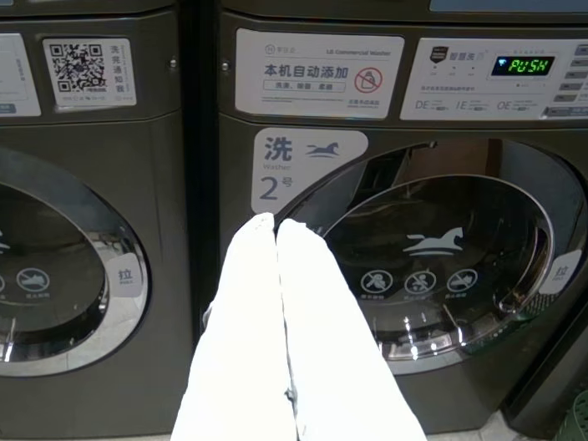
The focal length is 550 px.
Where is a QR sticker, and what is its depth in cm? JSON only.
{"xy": [88, 63], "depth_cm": 65.8}
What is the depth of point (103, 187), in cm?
79.6
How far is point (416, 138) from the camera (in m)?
0.728
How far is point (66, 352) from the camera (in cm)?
105.9
